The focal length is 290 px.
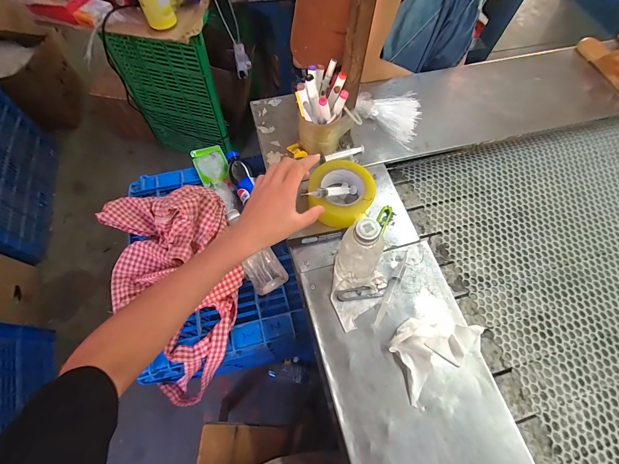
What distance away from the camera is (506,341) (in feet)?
1.610

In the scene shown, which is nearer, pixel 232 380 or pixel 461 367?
pixel 461 367

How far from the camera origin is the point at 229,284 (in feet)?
1.762

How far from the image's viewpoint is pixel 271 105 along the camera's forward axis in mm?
670

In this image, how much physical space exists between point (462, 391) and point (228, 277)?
1.389 feet

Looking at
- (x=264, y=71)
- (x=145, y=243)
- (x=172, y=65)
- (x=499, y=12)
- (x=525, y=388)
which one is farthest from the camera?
(x=264, y=71)

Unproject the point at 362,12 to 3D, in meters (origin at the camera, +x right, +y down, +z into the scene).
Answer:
(0.073, -0.304, 0.398)

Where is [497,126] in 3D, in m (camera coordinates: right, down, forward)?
(0.444, -0.249, 0.676)

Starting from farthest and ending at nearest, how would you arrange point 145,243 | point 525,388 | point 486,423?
point 145,243
point 525,388
point 486,423

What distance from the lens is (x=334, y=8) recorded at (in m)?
0.584

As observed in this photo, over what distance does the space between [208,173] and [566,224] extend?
0.793m

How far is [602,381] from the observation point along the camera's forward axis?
1.536ft

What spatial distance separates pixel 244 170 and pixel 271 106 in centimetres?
16.2

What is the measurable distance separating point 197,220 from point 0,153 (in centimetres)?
125.5

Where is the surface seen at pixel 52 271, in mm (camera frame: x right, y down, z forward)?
(-1152, 177, 1285)

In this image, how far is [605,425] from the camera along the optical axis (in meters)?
0.440

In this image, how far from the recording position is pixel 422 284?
49.9 centimetres

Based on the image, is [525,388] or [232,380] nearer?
[525,388]

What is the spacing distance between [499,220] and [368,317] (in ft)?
1.211

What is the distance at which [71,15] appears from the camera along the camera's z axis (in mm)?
856

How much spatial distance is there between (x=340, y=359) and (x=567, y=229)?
1.802 feet

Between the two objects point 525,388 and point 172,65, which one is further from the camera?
point 172,65

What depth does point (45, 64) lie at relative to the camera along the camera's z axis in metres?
1.374
